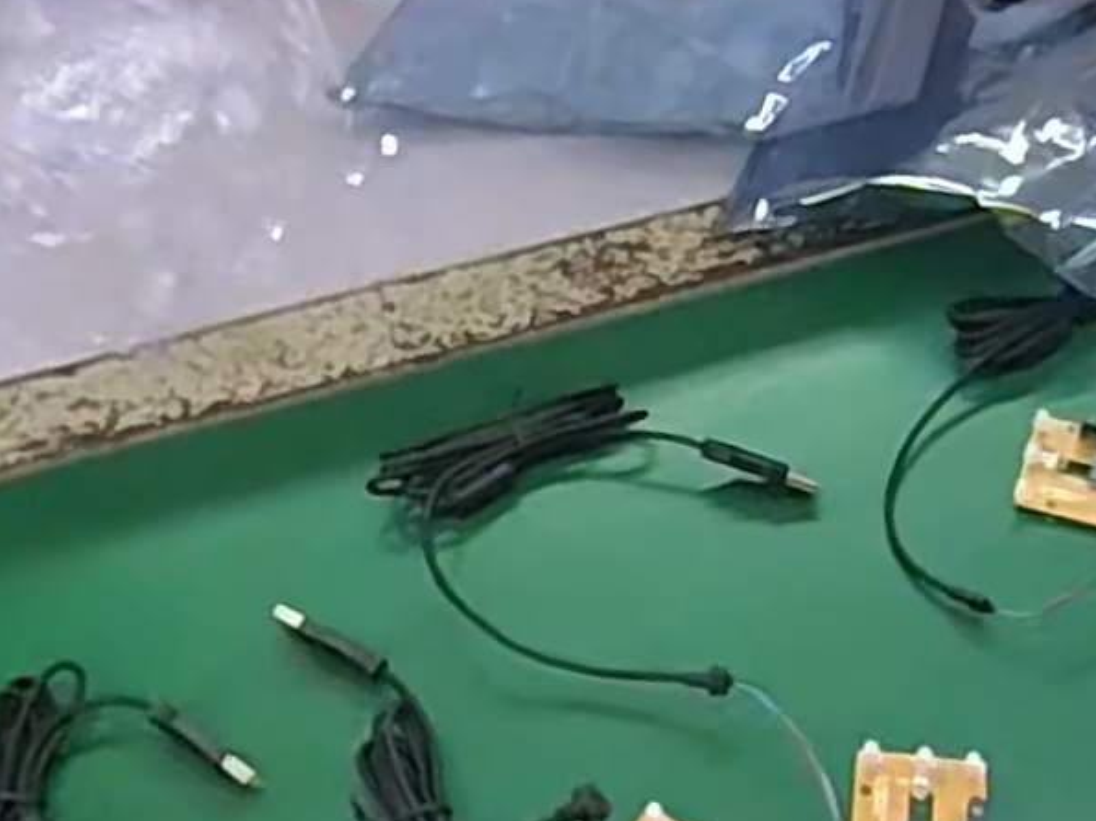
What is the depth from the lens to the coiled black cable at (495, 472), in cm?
54.2
